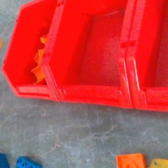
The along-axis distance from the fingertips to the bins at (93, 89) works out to 15.6 cm.
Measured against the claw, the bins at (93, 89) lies right.
